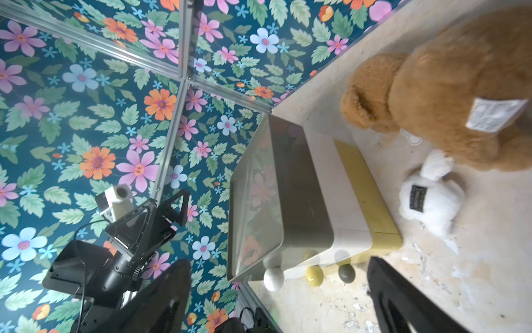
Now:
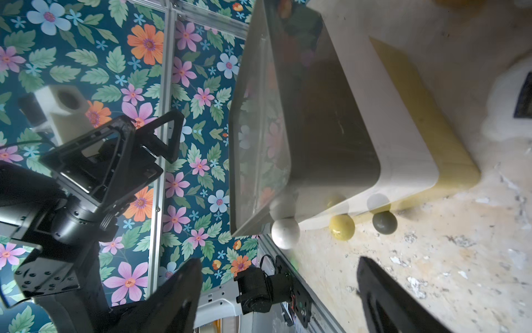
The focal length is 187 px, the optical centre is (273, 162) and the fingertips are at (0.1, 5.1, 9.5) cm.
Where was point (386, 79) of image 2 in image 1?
[343, 173]
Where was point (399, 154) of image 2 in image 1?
[346, 226]
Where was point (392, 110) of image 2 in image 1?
[344, 195]
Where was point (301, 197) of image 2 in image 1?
[285, 250]
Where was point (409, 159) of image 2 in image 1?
[352, 230]
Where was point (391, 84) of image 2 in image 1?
[346, 176]
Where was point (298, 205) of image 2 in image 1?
[283, 257]
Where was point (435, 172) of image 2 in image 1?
[369, 239]
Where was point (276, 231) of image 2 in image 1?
[268, 276]
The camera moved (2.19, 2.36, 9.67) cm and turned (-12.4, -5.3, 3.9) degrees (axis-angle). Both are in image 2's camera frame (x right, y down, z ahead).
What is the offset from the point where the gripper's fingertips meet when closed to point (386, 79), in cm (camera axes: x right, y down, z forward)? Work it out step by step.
Match in image 1: (343, 173)
Lens distortion: small, but non-square pixels can throw off triangulation
Depth by eye ≈ 20.1 cm
Right of the camera ≈ 12.1 cm
Down from the camera ≈ -8.3 cm
Offset = (right, down, depth) - fingertips = (12.1, -8.3, 20.1) - (0.1, 5.1, 9.5) = (12.0, -13.4, 10.6) cm
Between the fingers? no
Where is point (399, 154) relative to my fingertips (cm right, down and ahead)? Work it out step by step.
Match in image 1: (346, 226)
Lens distortion: small
With the camera's turn undone = (346, 226) rotated by (12.4, 5.3, -3.9) degrees = (366, 179)
Shift in x = 366 - 399 = -33 px
Pixels from centre = 366 - 273 = 93 px
Depth = (focal length × move right - pixels from centre × move ahead) / shift = (187 × 2.19 - 93 × 9.67) / (-33) = (409.53 - 899.31) / (-33) = -489.78 / (-33) = 14.8 cm
Right of the camera = (x - centre x) × depth / focal length = (399 - 273) × 14.8 / 187 = 10.0 cm
Down from the camera = (y - centre y) × depth / focal length = (154 - 162) × 14.8 / 187 = -0.6 cm
Offset = (right, down, depth) - fingertips = (10.0, -0.6, 14.8) - (0.1, 5.1, 9.5) = (9.9, -5.7, 5.3) cm
Between the fingers? no
